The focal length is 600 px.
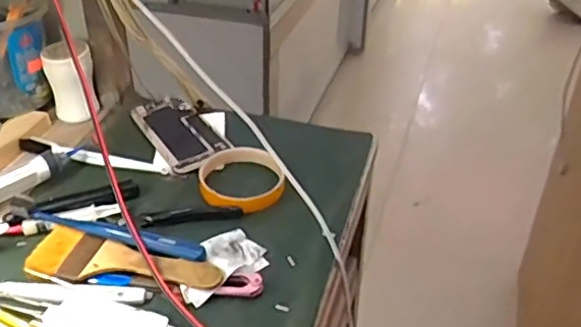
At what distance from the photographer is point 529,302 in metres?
1.340

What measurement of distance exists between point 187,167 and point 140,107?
14.2cm

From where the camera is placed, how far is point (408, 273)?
6.440ft

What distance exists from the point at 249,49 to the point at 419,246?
3.027 feet

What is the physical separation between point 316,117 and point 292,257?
186.5 cm

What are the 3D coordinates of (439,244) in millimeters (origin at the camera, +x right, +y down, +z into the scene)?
(440, 241, 1865)

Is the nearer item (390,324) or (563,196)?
(563,196)

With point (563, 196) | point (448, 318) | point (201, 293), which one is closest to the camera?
point (201, 293)

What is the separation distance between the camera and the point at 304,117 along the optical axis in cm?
230.2

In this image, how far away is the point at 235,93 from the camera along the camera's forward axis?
1348mm

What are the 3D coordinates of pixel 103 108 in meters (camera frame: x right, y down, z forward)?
(-0.225, -0.066, 0.698)

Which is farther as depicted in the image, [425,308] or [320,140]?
[425,308]

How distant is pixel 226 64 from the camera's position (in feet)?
4.350

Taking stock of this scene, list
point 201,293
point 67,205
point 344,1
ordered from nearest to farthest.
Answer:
point 201,293 → point 67,205 → point 344,1

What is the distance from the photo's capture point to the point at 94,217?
53.2cm

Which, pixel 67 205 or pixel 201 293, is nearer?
pixel 201 293

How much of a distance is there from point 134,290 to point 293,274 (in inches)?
4.98

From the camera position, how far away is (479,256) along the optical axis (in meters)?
1.822

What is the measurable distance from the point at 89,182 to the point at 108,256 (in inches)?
5.29

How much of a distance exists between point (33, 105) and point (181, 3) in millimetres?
692

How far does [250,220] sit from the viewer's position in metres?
0.541

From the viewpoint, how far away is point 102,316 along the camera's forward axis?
441 mm

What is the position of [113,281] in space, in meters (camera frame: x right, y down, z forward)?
(-0.142, 0.094, 0.472)
